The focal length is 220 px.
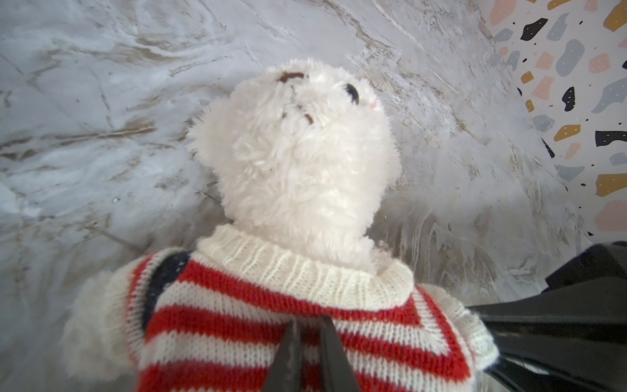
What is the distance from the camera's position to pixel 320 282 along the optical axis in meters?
0.09

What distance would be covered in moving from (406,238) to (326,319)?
0.17 metres

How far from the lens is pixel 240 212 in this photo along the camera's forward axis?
0.11 meters

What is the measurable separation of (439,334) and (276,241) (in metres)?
0.08

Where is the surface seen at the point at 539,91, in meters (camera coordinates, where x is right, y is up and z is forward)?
(0.522, 0.244, 0.501)

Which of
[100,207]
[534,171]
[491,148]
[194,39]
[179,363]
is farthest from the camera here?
[534,171]

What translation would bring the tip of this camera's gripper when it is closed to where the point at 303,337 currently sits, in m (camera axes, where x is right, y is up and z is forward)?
(-0.001, 0.003, -0.008)

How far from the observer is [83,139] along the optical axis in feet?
0.46

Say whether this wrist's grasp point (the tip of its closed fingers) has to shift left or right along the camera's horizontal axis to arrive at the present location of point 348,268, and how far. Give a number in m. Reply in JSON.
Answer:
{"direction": "right", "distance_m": 0.019}

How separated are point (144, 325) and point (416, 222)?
9.41 inches

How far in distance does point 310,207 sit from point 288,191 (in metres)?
0.01

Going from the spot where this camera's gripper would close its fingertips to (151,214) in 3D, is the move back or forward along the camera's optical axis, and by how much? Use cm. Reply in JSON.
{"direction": "forward", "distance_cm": 4.9}

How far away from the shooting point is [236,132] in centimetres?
10.6

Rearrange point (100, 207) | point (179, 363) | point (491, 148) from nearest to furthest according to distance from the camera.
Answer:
point (179, 363) < point (100, 207) < point (491, 148)

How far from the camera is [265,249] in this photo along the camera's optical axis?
0.315ft

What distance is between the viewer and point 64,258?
0.12 metres

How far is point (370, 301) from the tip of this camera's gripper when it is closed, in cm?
3.0

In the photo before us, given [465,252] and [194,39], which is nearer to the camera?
[194,39]

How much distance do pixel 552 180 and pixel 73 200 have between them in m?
0.67

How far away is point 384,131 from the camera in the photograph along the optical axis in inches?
5.06

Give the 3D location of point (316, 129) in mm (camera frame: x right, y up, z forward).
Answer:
(3, 33, 102)

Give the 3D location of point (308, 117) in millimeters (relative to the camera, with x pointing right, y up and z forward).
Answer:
(-1, 38, 102)

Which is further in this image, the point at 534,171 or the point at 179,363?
the point at 534,171

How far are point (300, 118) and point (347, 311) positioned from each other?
82 millimetres

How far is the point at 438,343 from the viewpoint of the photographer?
91 millimetres

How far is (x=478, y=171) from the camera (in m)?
0.32
